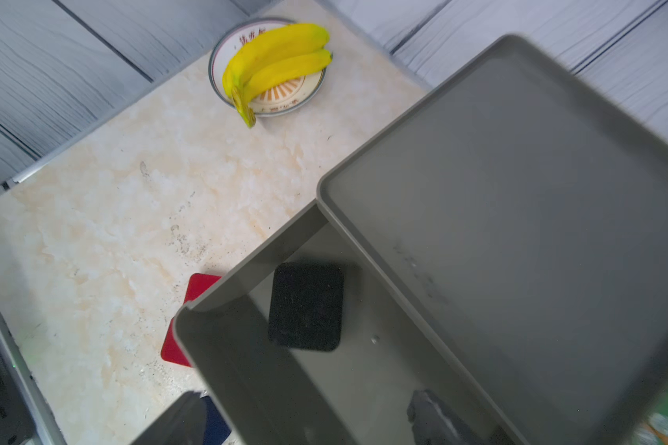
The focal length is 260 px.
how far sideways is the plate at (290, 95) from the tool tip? 0.033 meters to the left.
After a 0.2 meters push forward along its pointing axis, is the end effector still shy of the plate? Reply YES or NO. YES.
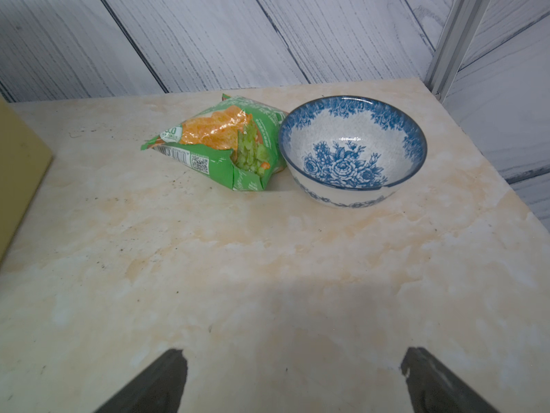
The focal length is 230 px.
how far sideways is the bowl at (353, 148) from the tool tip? 0.056 meters to the right.
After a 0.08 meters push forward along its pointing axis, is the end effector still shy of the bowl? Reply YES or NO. YES.
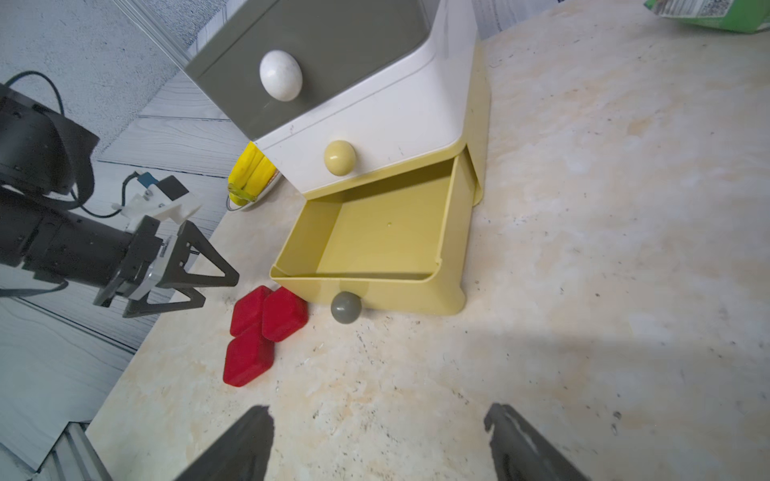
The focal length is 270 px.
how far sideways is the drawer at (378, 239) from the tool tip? 0.005 meters to the left.
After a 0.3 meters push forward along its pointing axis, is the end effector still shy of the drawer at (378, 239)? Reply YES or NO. NO.
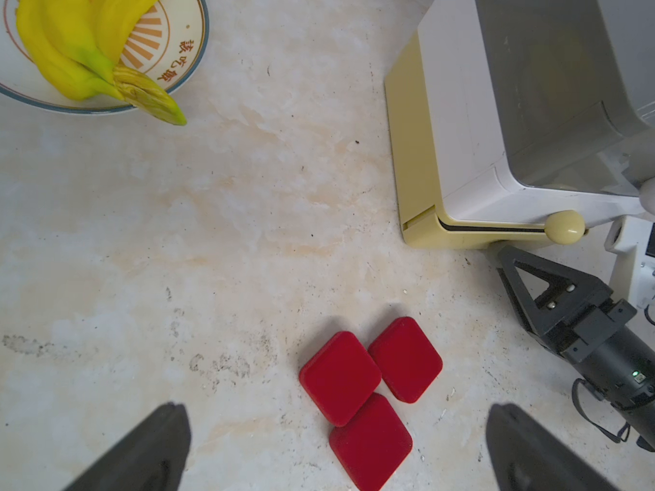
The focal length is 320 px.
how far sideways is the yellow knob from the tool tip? 0.197 meters to the right.
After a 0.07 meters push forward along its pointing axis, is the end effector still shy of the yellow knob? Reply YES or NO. YES.
